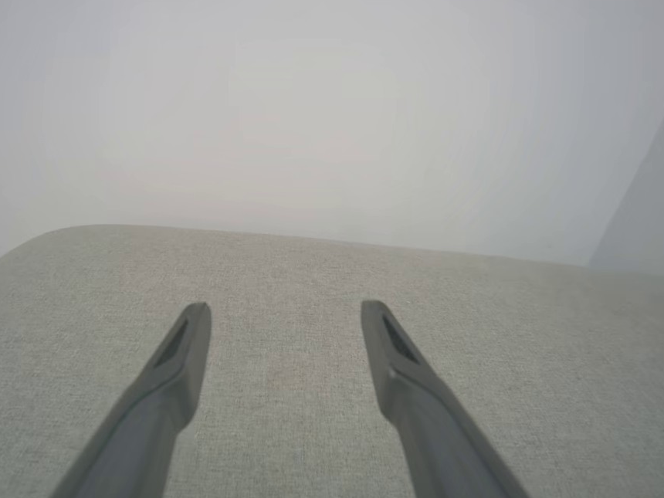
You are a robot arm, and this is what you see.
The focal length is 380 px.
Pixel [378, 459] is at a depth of 23.6 centimetres.
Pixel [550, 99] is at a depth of 67.5 centimetres.
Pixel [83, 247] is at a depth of 42.6 centimetres.
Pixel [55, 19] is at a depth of 50.4 centimetres.
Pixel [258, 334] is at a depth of 31.4 centimetres.
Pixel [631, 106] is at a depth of 70.0 centimetres.
